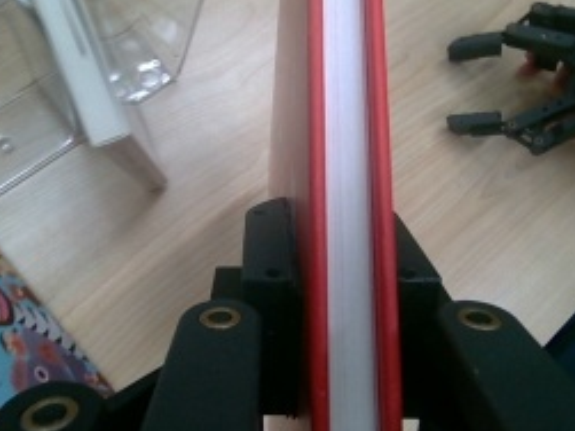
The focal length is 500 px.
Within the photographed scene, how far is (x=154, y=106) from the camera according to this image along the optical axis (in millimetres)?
338

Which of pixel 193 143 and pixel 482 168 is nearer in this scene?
pixel 193 143

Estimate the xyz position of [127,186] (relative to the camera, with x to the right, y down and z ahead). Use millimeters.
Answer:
(-106, -19, 324)

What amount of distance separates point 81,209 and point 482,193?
308 mm

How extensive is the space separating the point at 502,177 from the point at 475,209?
0.04 metres

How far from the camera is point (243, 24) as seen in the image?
369 mm

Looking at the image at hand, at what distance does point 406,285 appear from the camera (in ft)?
0.26

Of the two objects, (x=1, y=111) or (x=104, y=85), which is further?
(x=1, y=111)

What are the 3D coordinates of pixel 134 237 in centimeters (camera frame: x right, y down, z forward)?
(-10.0, 1.4, 32.0)

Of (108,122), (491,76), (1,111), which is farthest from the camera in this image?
(491,76)

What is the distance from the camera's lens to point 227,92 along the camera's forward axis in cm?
35.6

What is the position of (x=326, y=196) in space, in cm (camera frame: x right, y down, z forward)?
(0.6, -0.3, 7.4)

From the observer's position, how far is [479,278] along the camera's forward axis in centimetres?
40.0

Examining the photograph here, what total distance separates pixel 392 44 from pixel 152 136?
208 millimetres

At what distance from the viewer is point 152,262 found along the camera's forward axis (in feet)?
1.05

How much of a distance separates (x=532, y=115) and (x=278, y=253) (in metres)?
0.35

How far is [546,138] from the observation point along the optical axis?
1.219ft

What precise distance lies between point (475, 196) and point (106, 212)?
0.937 ft

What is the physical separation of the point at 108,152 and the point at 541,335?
0.37 m

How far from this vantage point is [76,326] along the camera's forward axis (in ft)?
0.99

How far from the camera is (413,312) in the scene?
0.262 feet

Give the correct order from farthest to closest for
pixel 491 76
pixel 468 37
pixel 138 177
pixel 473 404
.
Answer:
pixel 491 76 → pixel 468 37 → pixel 138 177 → pixel 473 404

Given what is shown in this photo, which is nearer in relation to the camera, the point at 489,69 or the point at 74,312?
the point at 74,312
